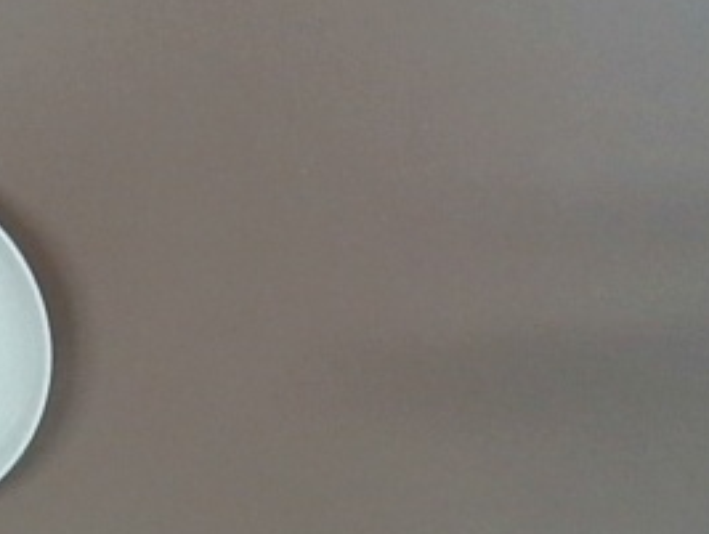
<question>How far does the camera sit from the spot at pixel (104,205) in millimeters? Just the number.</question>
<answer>510</answer>
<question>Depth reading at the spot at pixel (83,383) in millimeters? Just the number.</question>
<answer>533</answer>
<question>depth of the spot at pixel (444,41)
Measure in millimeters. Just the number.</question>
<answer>510</answer>
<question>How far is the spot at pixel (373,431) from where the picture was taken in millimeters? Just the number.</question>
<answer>559</answer>
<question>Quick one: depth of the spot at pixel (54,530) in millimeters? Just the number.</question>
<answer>552</answer>
